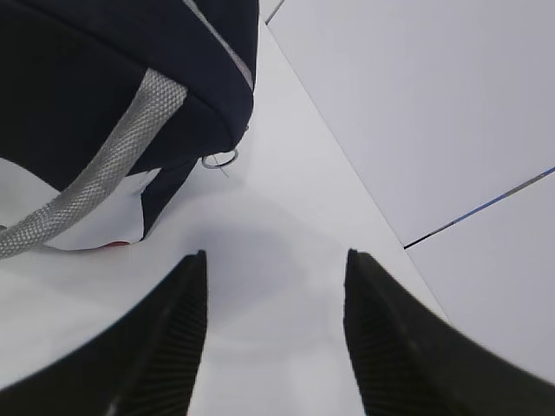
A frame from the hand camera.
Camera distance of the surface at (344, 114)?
approximately 24.3 inches
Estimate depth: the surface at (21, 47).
approximately 6.9 inches
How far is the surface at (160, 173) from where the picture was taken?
approximately 12.5 inches
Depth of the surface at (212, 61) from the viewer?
approximately 8.5 inches
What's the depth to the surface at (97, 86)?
approximately 7.5 inches
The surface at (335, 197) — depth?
approximately 22.2 inches
